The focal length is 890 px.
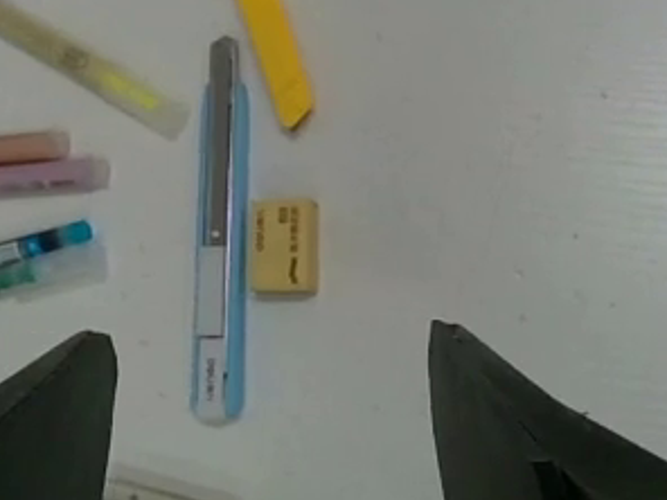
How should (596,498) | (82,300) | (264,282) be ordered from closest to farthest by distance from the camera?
1. (596,498)
2. (264,282)
3. (82,300)

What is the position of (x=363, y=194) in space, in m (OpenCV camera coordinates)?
(0.010, -0.019, 0.313)

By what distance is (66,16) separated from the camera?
368 millimetres

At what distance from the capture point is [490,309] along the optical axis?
0.961 feet

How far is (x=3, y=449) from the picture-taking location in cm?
9.5

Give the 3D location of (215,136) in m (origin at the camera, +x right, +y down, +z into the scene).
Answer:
(-0.044, -0.042, 0.328)

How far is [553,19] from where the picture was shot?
29.8cm

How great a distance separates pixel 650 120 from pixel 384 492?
14.7 cm

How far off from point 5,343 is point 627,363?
0.236 metres

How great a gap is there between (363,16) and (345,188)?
63 millimetres

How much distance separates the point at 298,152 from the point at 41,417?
0.736ft

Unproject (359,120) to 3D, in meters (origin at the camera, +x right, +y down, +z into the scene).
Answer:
(0.009, -0.046, 0.317)

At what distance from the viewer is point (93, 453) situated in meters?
0.132

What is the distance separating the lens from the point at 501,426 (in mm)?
100

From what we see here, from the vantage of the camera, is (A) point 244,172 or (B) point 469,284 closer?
(B) point 469,284

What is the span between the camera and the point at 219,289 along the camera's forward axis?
320 millimetres

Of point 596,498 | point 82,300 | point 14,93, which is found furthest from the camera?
point 14,93

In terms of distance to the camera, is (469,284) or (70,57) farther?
(70,57)

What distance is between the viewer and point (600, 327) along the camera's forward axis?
0.921ft

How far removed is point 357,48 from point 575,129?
8.3 centimetres

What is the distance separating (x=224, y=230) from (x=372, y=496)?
10.6 cm

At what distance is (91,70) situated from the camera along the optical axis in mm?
349

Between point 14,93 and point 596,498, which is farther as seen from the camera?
point 14,93
